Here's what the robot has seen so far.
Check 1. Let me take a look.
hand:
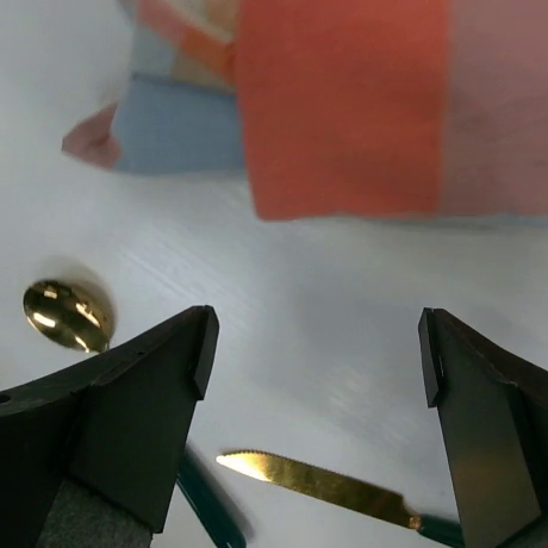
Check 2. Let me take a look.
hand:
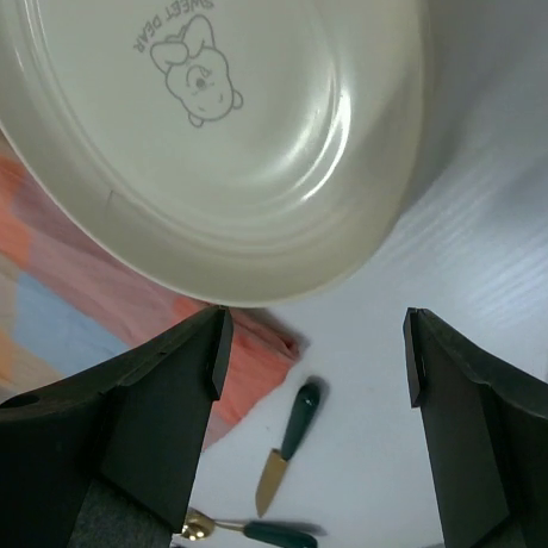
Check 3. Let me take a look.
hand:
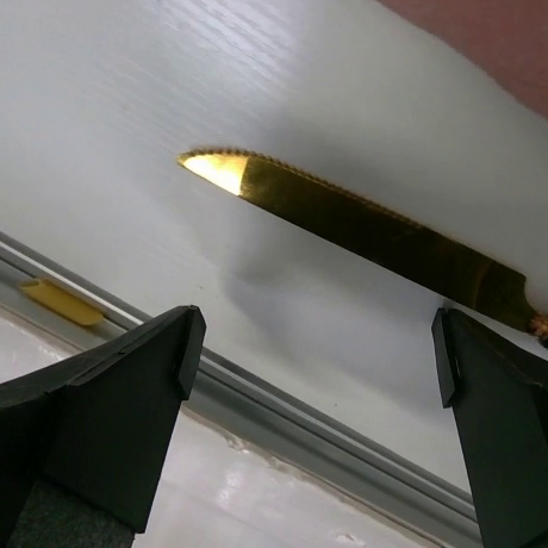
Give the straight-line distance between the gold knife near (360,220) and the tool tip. About 0.036 metres
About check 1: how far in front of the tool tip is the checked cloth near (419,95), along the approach About 0.072 metres
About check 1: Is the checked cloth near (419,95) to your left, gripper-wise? No
